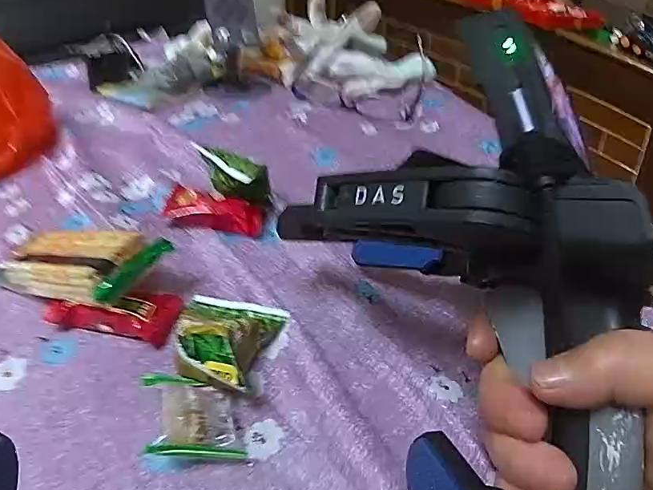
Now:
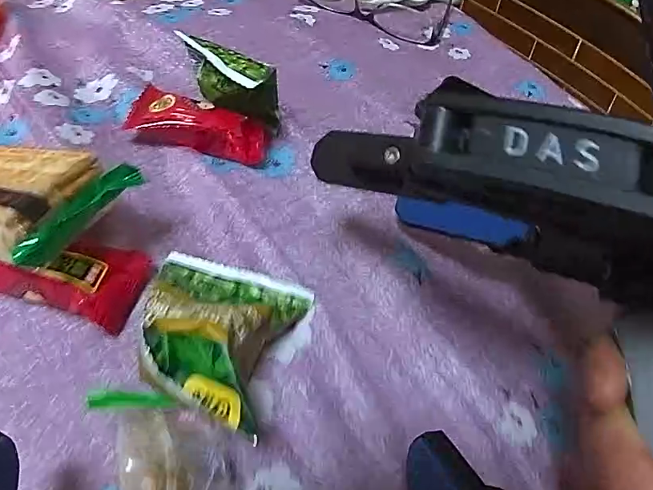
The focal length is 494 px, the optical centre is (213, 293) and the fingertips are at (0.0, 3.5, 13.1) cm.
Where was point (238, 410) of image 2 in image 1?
[237, 376]
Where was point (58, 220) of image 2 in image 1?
[121, 274]
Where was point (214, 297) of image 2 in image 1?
[223, 318]
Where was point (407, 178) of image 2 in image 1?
[325, 229]
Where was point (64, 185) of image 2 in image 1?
[123, 253]
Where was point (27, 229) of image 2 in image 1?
[102, 280]
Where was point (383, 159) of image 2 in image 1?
[313, 221]
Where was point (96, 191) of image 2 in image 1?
[144, 256]
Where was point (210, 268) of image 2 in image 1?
[221, 303]
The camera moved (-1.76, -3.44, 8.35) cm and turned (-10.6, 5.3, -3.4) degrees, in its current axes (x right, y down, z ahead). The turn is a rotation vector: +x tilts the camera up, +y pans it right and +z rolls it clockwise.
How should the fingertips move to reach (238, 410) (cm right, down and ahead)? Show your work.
In image 1: (237, 376)
Lens distortion: small
With the camera's turn undone = (237, 376) rotated by (10.6, -5.3, 3.4) degrees = (189, 284)
Shift in y = 284 - 410 = -126 px
Pixels from centre = 284 - 293 = -9 px
Depth = (focal length · move down - pixels from centre · move ahead) / shift = (494 · (-3.44) - (-9) · 8.35) / (-126) = (-1699.36 - (-75.15)) / (-126) = -1624.21 / (-126) = 12.9 cm
Right of the camera = (x - centre x) · depth / focal length = (238 - 213) · 12.9 / 494 = 0.7 cm
Down from the camera = (y - centre y) · depth / focal length = (410 - 293) · 12.9 / 494 = 3.1 cm
From the fingertips = (right, down, depth) - fingertips = (0.7, 3.1, 12.9) - (0.0, 3.5, 13.1) = (0.7, -0.4, -0.2) cm
Between the fingers? yes
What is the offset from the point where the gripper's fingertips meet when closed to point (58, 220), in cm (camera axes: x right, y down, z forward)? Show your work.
In image 1: (121, 274)
Lens distortion: small
With the camera's turn undone = (121, 274) rotated by (10.6, -5.3, 3.4) degrees = (74, 172)
Shift in y = 172 - 220 = -48 px
Pixels from centre = 172 - 293 = -121 px
Depth = (focal length · move down - pixels from centre · move ahead) / shift = (494 · (-3.44) - (-121) · 8.35) / (-48) = (-1699.36 - (-1010.35)) / (-48) = -689.01 / (-48) = 14.4 cm
Right of the camera ≈ -4.7 cm
Down from the camera ≈ -2.2 cm
From the fingertips = (right, down, depth) - fingertips = (-4.7, -2.2, 14.4) - (0.0, 3.5, 13.1) = (-4.7, -5.7, 1.3) cm
Between the fingers? no
